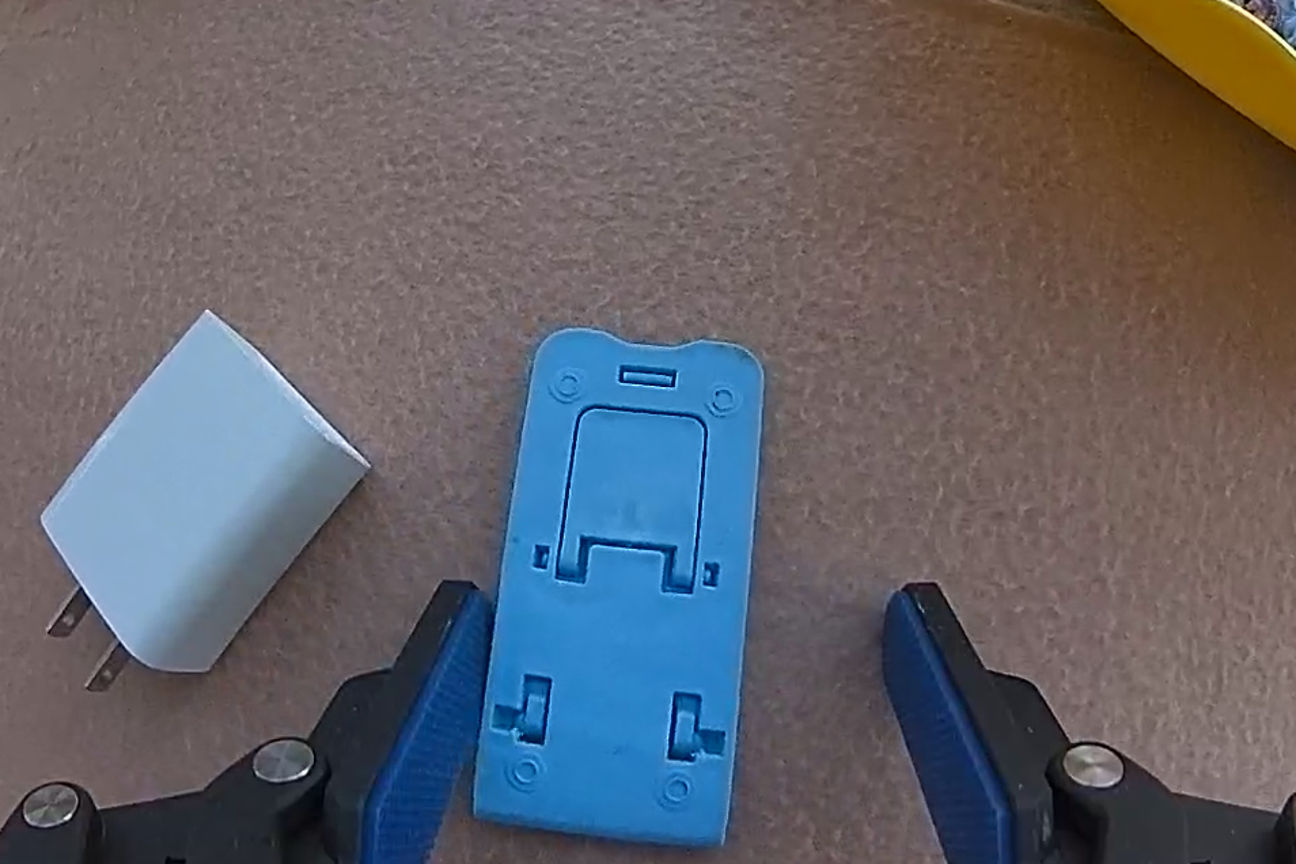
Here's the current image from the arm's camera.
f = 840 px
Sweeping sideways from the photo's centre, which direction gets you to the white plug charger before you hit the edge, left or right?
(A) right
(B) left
B
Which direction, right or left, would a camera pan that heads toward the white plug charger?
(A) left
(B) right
A
